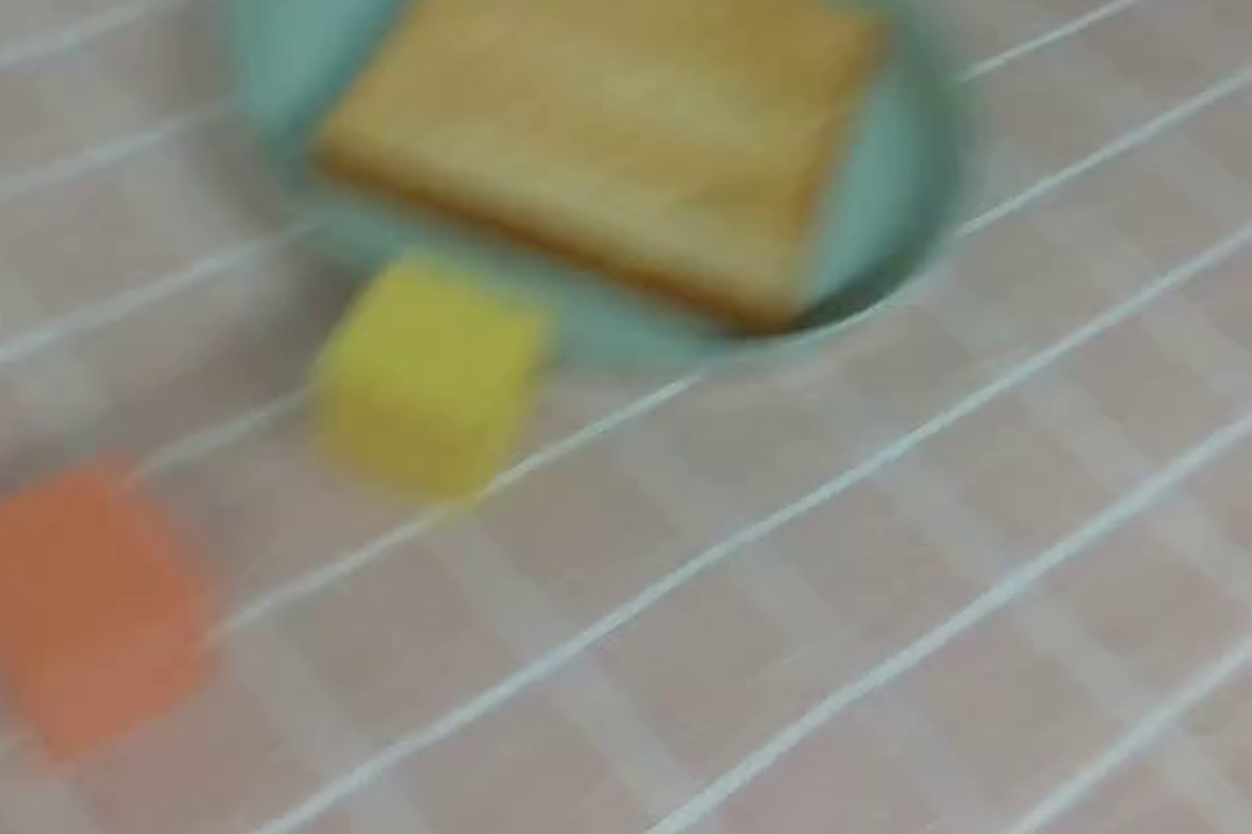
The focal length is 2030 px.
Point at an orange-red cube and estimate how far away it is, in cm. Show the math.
Pixel: (79, 599)
Edge pixels: (11, 497), (157, 713)
Span in pixels = √((157 − 11)² + (713 − 497)²) = 261 px
Real span ≈ 5.1 cm
Distance = focal length × real span ÷ span in pixels = 2030 × 5.1 ÷ 261 = 39.7 cm
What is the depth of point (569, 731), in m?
0.420
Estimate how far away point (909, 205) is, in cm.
53.2
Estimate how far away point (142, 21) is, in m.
0.532
